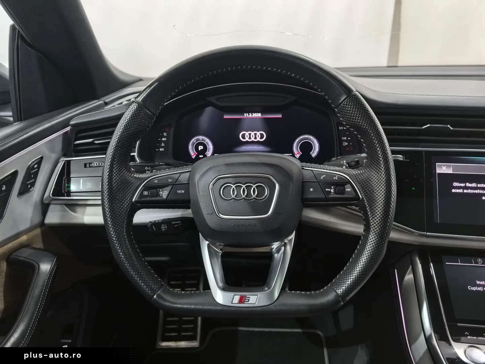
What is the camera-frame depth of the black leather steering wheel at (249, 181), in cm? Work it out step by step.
Opposite edges: (101, 187), (396, 187)
True size parallel to the image plane ≈ 38.3 cm
Apparent size = 396 - 101 = 295 px
Focal length ≈ 380 px
Depth = focal length × true size / apparent size = 380 × 38.3 / 295 = 49.3 cm
